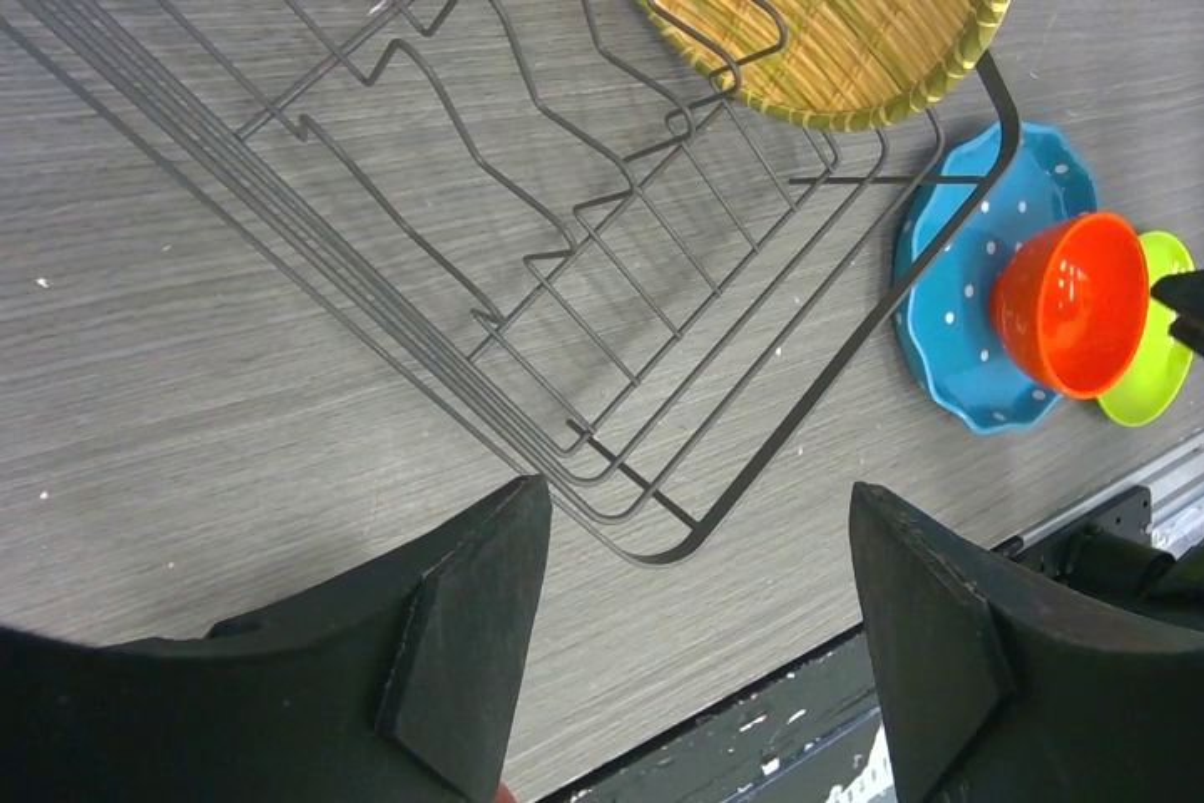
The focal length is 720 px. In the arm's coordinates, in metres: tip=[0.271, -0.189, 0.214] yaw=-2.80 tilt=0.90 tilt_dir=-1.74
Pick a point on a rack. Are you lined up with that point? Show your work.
Rack: at (577, 430)
Going straight down, the gripper lands at: (471, 401)
Gap right in the image ≈ 0.051 m
Gap up in the image ≈ -0.018 m
Image right, in the arm's axes = (cos(yaw), sin(yaw)) = (cos(-2.80), sin(-2.80)) = (-0.942, -0.335)
Image up, in the arm's axes = (-sin(yaw), cos(yaw)) = (0.335, -0.942)
Move = gap right × image right + gap up × image up = 0.051 × (-0.942, -0.335) + (-0.018) × (0.335, -0.942) = (-0.054, 0.000) m
New position = tip + move = (0.271, -0.189) + (-0.054, 0.000) = (0.217, -0.189) m
Length of the move = √((-0.054)² + 0.000²) = 0.054 m
Lined up (within 0.02 m)? 0.054 ≥ 0.02, so no
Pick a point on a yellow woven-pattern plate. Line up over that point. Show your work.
Yellow woven-pattern plate: at (873, 59)
Going straight down, the gripper lands at: (471, 401)
Gap right in the image ≈ 0.135 m
Gap up in the image ≈ 0.136 m
Image right, in the arm's axes = (cos(yaw), sin(yaw)) = (cos(-2.80), sin(-2.80)) = (-0.942, -0.335)
Image up, in the arm's axes = (-sin(yaw), cos(yaw)) = (0.335, -0.942)
Move = gap right × image right + gap up × image up = 0.135 × (-0.942, -0.335) + 0.136 × (0.335, -0.942) = (-0.082, -0.173) m
New position = tip + move = (0.271, -0.189) + (-0.082, -0.173) = (0.189, -0.362) m
Length of the move = √((-0.082)² + (-0.173)²) = 0.191 m
Lined up before the move (within 0.02 m)? 0.191 ≥ 0.02, so no
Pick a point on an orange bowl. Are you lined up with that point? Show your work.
Orange bowl: at (1071, 288)
Going straight down, the gripper lands at: (471, 401)
Gap right in the image ≈ 0.371 m
Gap up in the image ≈ 0.054 m
Image right, in the arm's axes = (cos(yaw), sin(yaw)) = (cos(-2.80), sin(-2.80)) = (-0.942, -0.335)
Image up, in the arm's axes = (-sin(yaw), cos(yaw)) = (0.335, -0.942)
Move = gap right × image right + gap up × image up = 0.371 × (-0.942, -0.335) + 0.054 × (0.335, -0.942) = (-0.331, -0.175) m
New position = tip + move = (0.271, -0.189) + (-0.331, -0.175) = (-0.060, -0.364) m
Length of the move = √((-0.331)² + (-0.175)²) = 0.374 m
Lined up (within 0.02 m)? 0.374 ≥ 0.02, so no
